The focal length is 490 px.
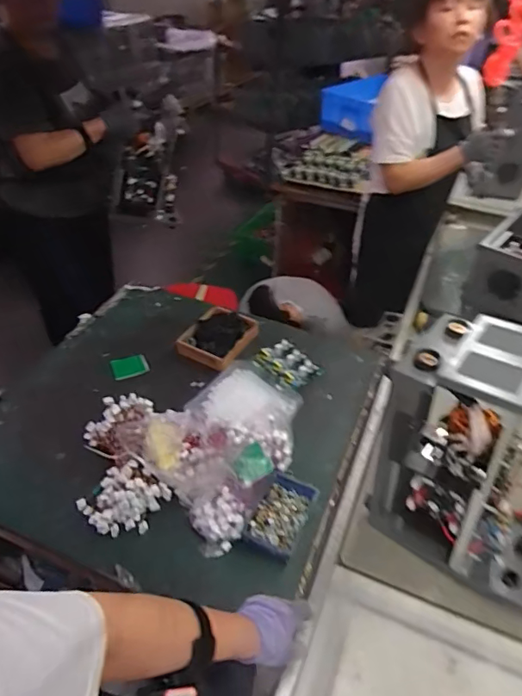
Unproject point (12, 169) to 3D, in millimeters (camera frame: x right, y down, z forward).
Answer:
(-802, -577, 1588)

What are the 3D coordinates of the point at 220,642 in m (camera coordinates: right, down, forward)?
(-0.046, 0.336, 0.561)

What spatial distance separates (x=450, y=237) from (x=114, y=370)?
1.358m

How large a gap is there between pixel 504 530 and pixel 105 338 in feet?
3.323

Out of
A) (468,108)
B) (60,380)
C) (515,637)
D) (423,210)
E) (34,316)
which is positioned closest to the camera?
(515,637)

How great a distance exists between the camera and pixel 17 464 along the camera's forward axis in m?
0.994

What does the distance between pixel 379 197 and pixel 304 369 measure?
82.4 centimetres

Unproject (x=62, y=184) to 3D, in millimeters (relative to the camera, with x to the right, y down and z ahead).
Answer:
(-656, -539, 1624)

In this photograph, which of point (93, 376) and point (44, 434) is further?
point (93, 376)

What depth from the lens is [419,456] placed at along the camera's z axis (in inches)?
31.28

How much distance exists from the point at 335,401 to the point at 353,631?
1.598 ft

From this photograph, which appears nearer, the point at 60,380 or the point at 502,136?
the point at 60,380

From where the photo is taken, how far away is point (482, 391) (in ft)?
2.008

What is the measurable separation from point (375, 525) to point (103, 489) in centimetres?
49.5

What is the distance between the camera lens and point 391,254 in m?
1.767

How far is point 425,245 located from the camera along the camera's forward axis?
5.522ft

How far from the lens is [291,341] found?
124.7cm

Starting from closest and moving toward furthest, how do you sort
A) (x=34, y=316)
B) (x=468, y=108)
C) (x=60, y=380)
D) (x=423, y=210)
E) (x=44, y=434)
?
(x=44, y=434), (x=60, y=380), (x=468, y=108), (x=423, y=210), (x=34, y=316)

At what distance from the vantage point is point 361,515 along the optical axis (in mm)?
907

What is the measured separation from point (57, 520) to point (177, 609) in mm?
493

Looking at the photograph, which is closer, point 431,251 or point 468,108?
point 468,108

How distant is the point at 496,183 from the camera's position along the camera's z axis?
2064 millimetres

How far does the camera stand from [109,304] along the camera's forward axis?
1414 millimetres
